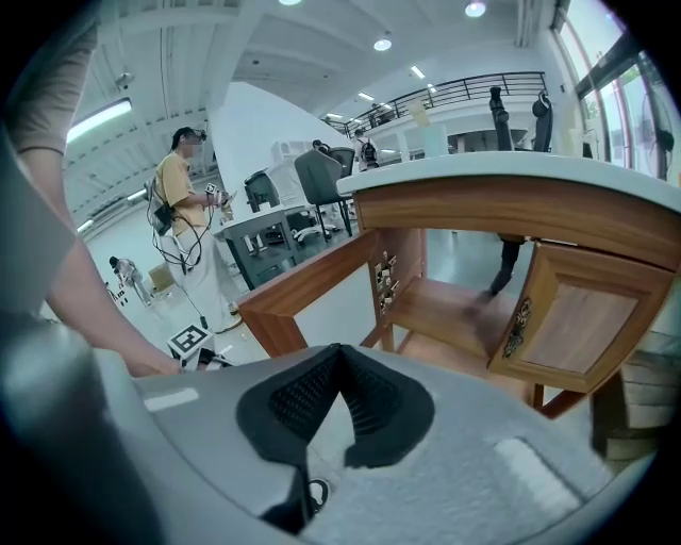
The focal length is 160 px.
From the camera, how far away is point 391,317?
396 mm

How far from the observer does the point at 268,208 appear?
1.01 m

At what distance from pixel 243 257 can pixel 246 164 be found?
2.22 meters

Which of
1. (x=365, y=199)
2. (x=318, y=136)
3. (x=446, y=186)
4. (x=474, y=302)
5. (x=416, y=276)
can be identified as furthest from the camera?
(x=318, y=136)

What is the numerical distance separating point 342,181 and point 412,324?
344mm

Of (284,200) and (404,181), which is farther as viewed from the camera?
(284,200)

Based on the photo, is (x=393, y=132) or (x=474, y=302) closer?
(x=474, y=302)

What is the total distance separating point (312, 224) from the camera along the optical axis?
1.86m

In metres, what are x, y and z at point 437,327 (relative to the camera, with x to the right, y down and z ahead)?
(0.222, 0.137, 0.326)

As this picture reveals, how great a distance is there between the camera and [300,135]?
2854mm

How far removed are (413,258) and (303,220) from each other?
161.1cm

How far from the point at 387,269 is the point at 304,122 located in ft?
13.97

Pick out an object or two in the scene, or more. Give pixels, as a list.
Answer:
- open door (302,284)
- pale worktop (512,171)

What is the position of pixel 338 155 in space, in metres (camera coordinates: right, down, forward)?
(-0.026, -1.209, 1.535)

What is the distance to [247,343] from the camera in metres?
1.01

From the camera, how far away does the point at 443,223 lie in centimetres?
18.9

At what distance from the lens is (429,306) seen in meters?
0.39

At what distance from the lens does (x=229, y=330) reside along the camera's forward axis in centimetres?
115.2
